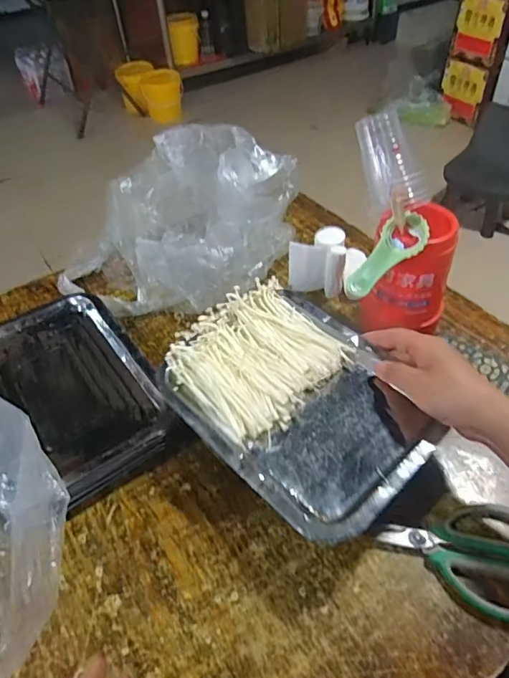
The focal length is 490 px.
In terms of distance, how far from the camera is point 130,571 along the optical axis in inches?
17.09

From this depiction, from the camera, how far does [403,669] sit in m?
0.374

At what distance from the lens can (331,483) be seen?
421mm

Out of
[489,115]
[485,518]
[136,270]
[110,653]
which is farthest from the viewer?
[489,115]

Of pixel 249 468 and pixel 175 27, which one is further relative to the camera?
pixel 175 27

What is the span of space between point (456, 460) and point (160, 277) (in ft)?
1.400

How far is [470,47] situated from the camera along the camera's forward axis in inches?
79.32

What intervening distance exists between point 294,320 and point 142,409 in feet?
0.614

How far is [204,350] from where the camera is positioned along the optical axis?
19.59 inches

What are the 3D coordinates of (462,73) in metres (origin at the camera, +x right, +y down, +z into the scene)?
(0.885, -1.133, 2.097)

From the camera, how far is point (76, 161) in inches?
93.23

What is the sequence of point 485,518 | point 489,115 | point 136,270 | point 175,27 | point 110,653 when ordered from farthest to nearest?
point 175,27 > point 489,115 > point 136,270 > point 485,518 > point 110,653

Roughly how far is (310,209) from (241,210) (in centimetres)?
20.1

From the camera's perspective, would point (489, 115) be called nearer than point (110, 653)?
No

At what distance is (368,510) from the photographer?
384 mm

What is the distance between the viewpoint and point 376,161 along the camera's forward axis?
0.529 metres

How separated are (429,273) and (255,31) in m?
2.466

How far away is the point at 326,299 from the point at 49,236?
185.6 cm

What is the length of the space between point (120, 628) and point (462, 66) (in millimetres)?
2390

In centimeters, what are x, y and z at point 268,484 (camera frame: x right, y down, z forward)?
(1.2, 12.2, 41.0)

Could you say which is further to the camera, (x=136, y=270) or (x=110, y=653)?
(x=136, y=270)

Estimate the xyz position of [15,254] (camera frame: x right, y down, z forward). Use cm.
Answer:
(-102.0, -36.2, 209.7)

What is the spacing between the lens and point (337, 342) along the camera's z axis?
50.3cm
